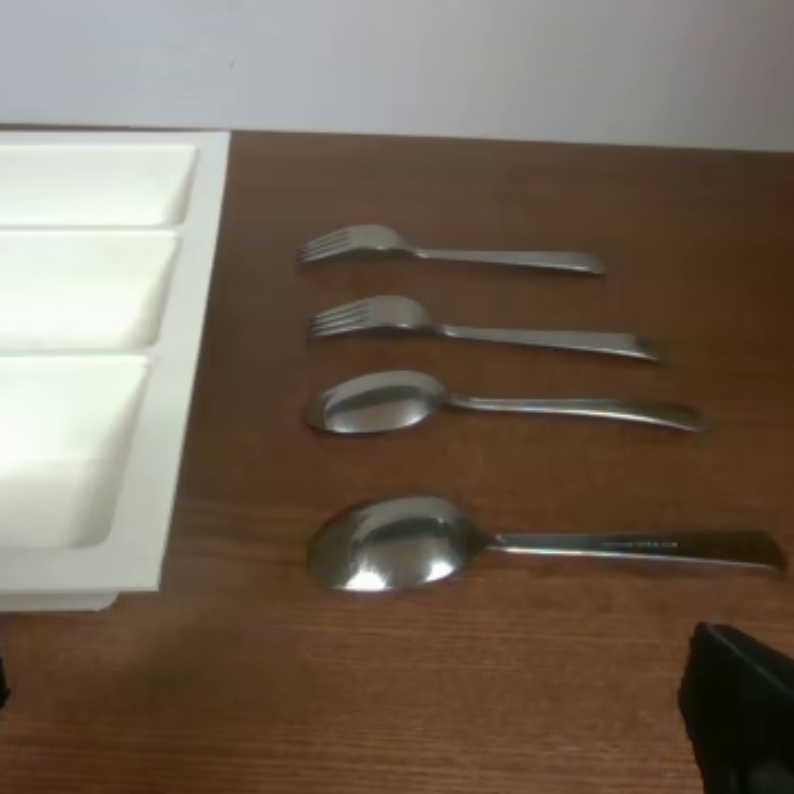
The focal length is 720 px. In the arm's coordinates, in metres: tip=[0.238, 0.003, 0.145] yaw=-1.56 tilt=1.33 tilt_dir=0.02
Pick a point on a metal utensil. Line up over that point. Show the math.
Metal utensil: at (393, 543)
Going straight down, the gripper lands: below the picture
Error right in the picture ~ 0.016 m
Error up in the picture ~ 0.128 m
Picture right, in the arm's axes = (cos(yaw), sin(yaw)) = (cos(-1.56), sin(-1.56)) = (0.011, -1.000)
Picture up, in the arm's axes = (-sin(yaw), cos(yaw)) = (1.000, 0.011)
Move = error right * picture right + error up * picture up = 0.016 * (0.011, -1.000) + 0.128 * (1.000, 0.011) = (0.128, -0.015) m
Goal = tip + move = (0.238, 0.003) + (0.128, -0.015) = (0.366, -0.012) m
Distance to move = sqrt(0.128**2 + (-0.015)**2) = 0.129 m
Lined up before moving (within 0.02 m)? 0.129 >= 0.02, so no
